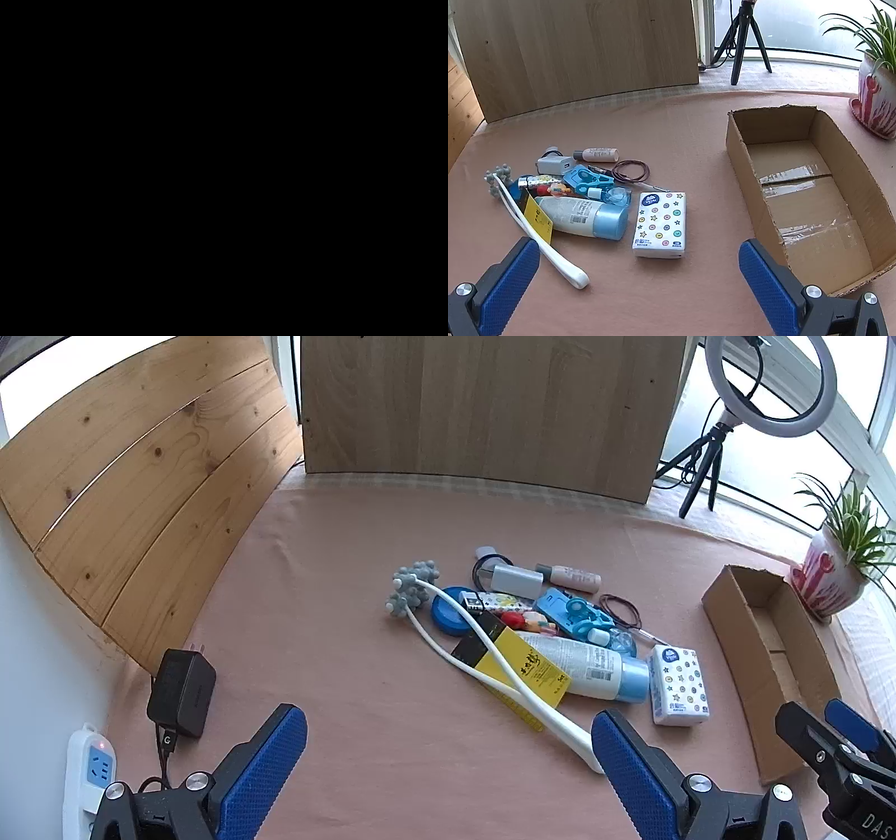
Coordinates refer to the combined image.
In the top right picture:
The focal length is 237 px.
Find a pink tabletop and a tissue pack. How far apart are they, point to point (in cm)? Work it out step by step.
Pink tabletop: at (637, 327), depth ≈ 20.1 cm
Tissue pack: at (661, 226), depth ≈ 24.5 cm
Difference across the image ≈ 10.2 cm
Depth difference = 24.5 - 20.1 = 4.4 cm
Distance = √(difference across the image² + depth difference²) = √(10.2² + 4.4²) = 11.1 cm
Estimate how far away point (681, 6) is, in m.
0.387
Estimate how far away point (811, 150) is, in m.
0.304
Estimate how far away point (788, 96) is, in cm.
41.6
